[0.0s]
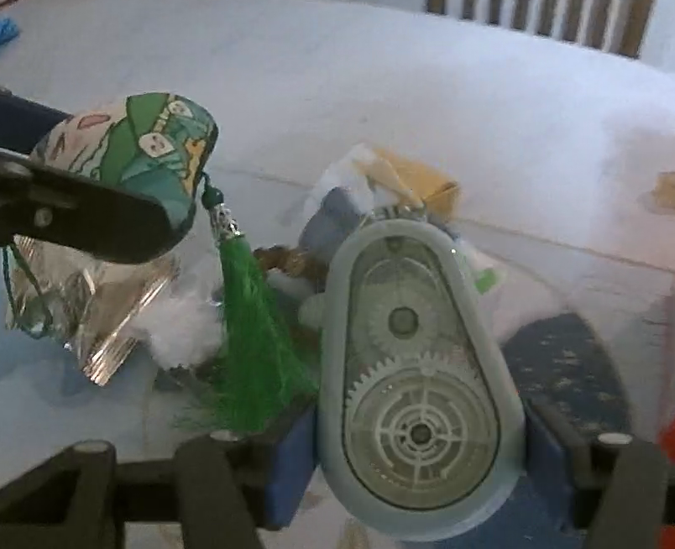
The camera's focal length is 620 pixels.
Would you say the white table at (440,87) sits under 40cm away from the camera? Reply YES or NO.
NO
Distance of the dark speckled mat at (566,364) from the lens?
31.4cm
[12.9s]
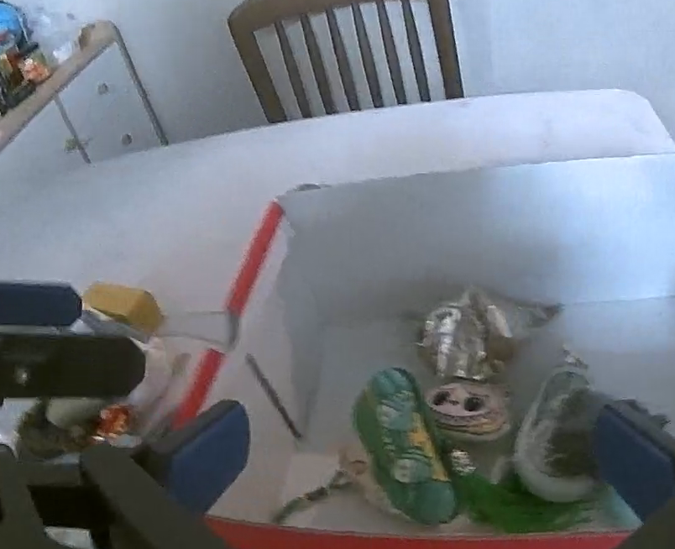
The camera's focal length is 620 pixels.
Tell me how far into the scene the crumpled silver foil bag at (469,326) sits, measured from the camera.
33.0cm
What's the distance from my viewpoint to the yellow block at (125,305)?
48.5cm
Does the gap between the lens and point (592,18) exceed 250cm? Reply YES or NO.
NO
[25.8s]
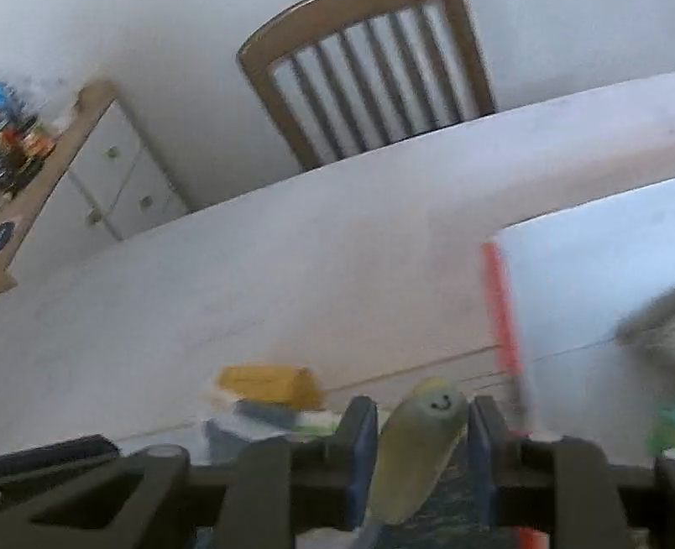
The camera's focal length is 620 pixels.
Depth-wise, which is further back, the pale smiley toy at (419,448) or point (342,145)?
point (342,145)
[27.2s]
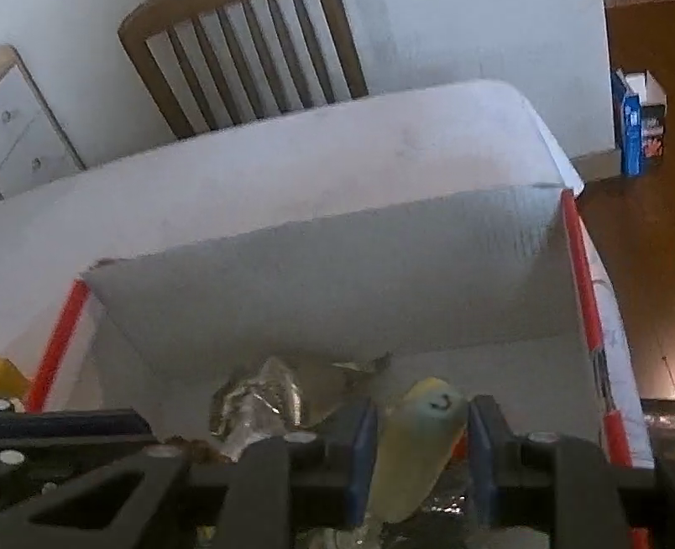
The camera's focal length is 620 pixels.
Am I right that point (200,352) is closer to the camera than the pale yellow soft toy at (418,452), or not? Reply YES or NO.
NO
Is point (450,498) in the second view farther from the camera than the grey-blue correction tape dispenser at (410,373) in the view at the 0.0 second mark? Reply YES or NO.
YES
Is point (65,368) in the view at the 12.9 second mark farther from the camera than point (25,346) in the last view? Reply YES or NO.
NO
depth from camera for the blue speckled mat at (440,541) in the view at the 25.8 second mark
32.7cm
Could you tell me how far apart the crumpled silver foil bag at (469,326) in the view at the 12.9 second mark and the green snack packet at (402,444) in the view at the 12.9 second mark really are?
7.6cm
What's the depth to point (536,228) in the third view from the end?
35.6cm
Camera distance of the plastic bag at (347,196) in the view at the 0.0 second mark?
33.0cm
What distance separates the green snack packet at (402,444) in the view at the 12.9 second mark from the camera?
29.4cm
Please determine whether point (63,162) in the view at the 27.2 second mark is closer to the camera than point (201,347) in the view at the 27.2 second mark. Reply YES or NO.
NO
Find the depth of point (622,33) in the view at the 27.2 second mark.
193.8cm
